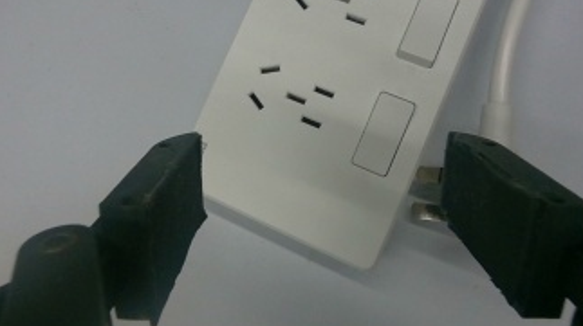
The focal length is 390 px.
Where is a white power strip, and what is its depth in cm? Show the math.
Pixel: (318, 114)
Endpoints: (248, 15), (443, 96)
Apparent span = √((443 - 248)² + (96 - 15)²) = 211 px
True span ≈ 8.3 cm
Depth = focal length × true span / apparent span = 390 × 8.3 / 211 = 15.3 cm
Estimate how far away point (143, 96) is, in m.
0.191
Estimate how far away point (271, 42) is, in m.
0.157
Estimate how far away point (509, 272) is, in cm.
7.6
